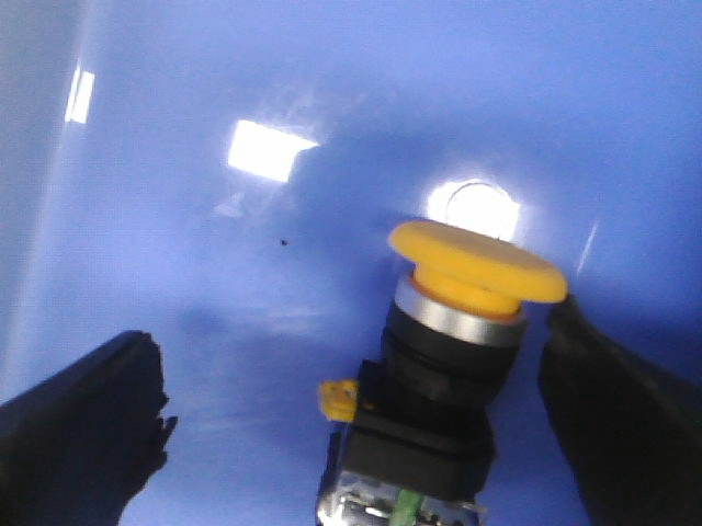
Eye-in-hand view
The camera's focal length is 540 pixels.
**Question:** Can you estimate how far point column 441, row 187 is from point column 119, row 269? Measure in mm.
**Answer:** about 86 mm

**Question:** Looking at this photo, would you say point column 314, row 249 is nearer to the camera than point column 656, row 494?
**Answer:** no

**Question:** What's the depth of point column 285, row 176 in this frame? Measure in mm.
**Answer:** about 137 mm

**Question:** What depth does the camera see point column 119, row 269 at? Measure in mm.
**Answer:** about 142 mm

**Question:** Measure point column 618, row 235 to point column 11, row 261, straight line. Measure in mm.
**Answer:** about 153 mm

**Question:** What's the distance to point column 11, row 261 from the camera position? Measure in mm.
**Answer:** about 139 mm

